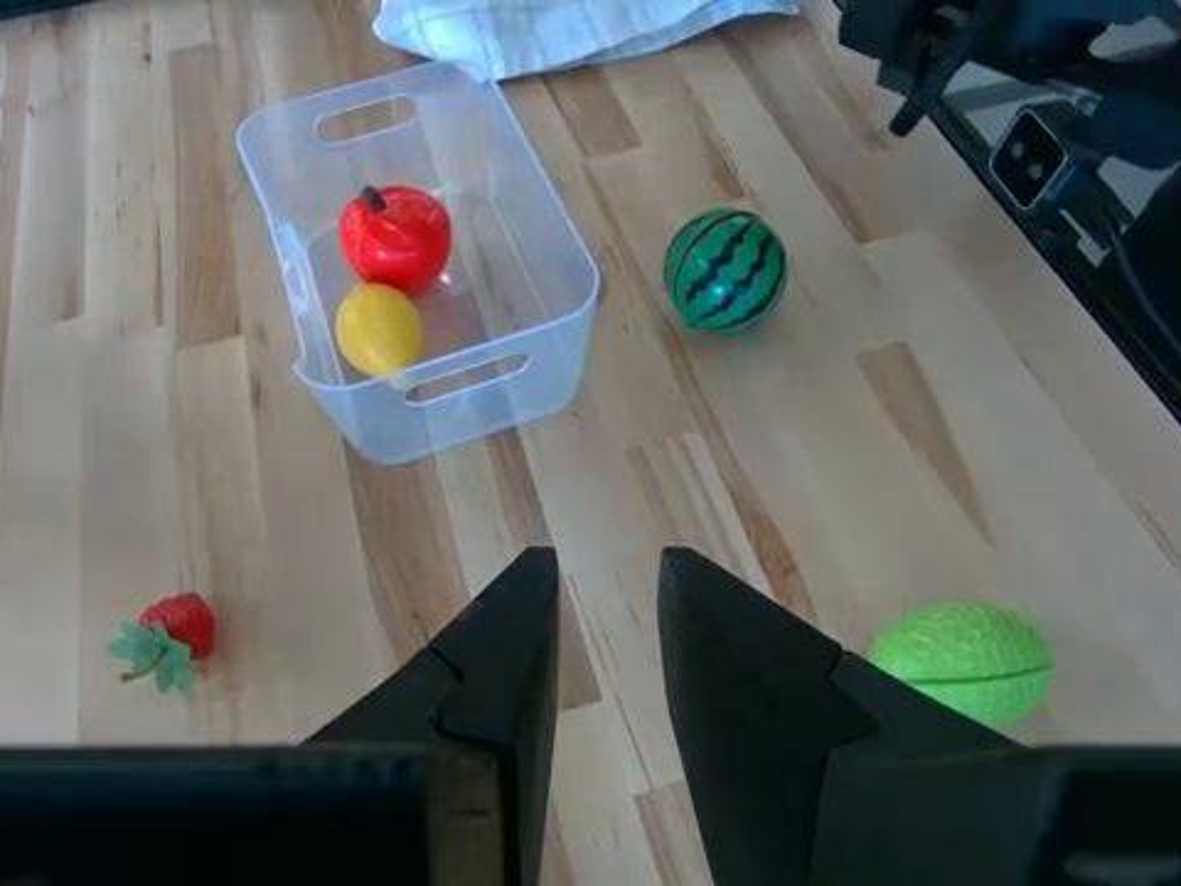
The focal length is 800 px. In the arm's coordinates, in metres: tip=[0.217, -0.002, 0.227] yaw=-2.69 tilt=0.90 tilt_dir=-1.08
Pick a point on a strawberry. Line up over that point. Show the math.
Strawberry: at (163, 641)
Where the gripper would land: (615, 820)
Error right in the picture ≈ -0.186 m
Error up in the picture ≈ 0.066 m
Picture right, in the arm's axes = (cos(yaw), sin(yaw)) = (cos(-2.69), sin(-2.69)) = (-0.900, -0.436)
Picture up, in the arm's axes = (-sin(yaw), cos(yaw)) = (0.436, -0.900)
Move = error right * picture right + error up * picture up = -0.186 * (-0.900, -0.436) + 0.066 * (0.436, -0.900) = (0.196, 0.022) m
Goal = tip + move = (0.217, -0.002) + (0.196, 0.022) = (0.413, 0.020) m
Distance to move = sqrt(0.196^2 + 0.022^2) = 0.197 m
Already lined up (within 0.02 m)? 0.197 >= 0.02, so no
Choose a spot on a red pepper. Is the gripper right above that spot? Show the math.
Red pepper: at (392, 220)
Where the gripper would land: (615, 820)
Error right in the picture ≈ -0.101 m
Error up in the picture ≈ 0.272 m
Picture right, in the arm's axes = (cos(yaw), sin(yaw)) = (cos(-2.69), sin(-2.69)) = (-0.900, -0.436)
Picture up, in the arm's axes = (-sin(yaw), cos(yaw)) = (0.436, -0.900)
Move = error right * picture right + error up * picture up = -0.101 * (-0.900, -0.436) + 0.272 * (0.436, -0.900) = (0.209, -0.201) m
Goal = tip + move = (0.217, -0.002) + (0.209, -0.201) = (0.426, -0.203) m
Distance to move = sqrt(0.209^2 + (-0.201)^2) = 0.290 m
Lined up (within 0.02 m)? 0.290 >= 0.02, so no
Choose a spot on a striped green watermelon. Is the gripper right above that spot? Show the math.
Striped green watermelon: at (727, 249)
Where the gripper would land: (615, 820)
Error right in the picture ≈ 0.067 m
Error up in the picture ≈ 0.250 m
Picture right, in the arm's axes = (cos(yaw), sin(yaw)) = (cos(-2.69), sin(-2.69)) = (-0.900, -0.436)
Picture up, in the arm's axes = (-sin(yaw), cos(yaw)) = (0.436, -0.900)
Move = error right * picture right + error up * picture up = 0.067 * (-0.900, -0.436) + 0.250 * (0.436, -0.900) = (0.049, -0.254) m
Goal = tip + move = (0.217, -0.002) + (0.049, -0.254) = (0.266, -0.256) m
Distance to move = sqrt(0.049^2 + (-0.254)^2) = 0.259 m
Lined up (within 0.02 m)? 0.259 >= 0.02, so no
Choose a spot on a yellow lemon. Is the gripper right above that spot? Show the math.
Yellow lemon: at (377, 318)
Where the gripper would land: (615, 820)
Error right in the picture ≈ -0.105 m
Error up in the picture ≈ 0.218 m
Picture right, in the arm's axes = (cos(yaw), sin(yaw)) = (cos(-2.69), sin(-2.69)) = (-0.900, -0.436)
Picture up, in the arm's axes = (-sin(yaw), cos(yaw)) = (0.436, -0.900)
Move = error right * picture right + error up * picture up = -0.105 * (-0.900, -0.436) + 0.218 * (0.436, -0.900) = (0.190, -0.150) m
Goal = tip + move = (0.217, -0.002) + (0.190, -0.150) = (0.407, -0.152) m
Distance to move = sqrt(0.190^2 + (-0.150)^2) = 0.242 m
Lined up (within 0.02 m)? 0.242 >= 0.02, so no
